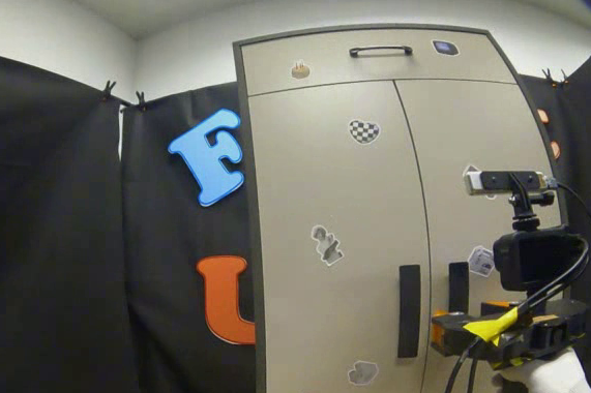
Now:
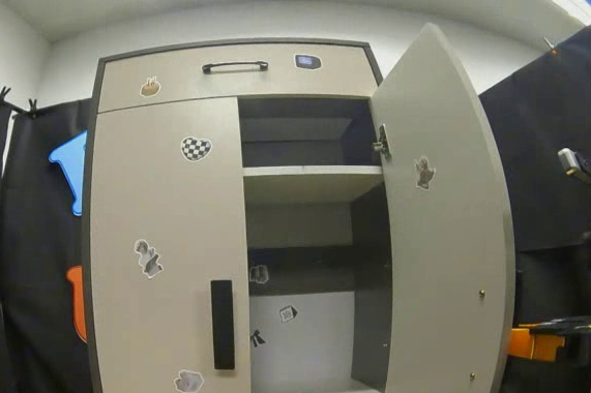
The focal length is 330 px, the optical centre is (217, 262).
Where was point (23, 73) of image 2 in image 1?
[116, 69]
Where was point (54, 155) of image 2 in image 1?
[173, 147]
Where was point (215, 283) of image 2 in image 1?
[404, 269]
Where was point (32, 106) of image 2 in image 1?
[140, 99]
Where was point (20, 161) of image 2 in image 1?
[136, 154]
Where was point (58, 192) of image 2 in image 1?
[182, 184]
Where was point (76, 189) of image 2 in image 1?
[205, 179]
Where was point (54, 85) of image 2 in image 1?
[152, 79]
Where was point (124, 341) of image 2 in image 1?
[300, 334]
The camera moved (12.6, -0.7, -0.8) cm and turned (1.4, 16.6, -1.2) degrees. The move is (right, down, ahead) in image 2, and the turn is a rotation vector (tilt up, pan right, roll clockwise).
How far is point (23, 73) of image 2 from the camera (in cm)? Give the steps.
Same point in image 1: (116, 69)
Lens distortion: too large to triangulate
Depth by eye ~ 124.6 cm
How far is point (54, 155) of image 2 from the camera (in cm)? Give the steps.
Same point in image 1: (173, 147)
Lens distortion: too large to triangulate
Depth by eye ~ 99.4 cm
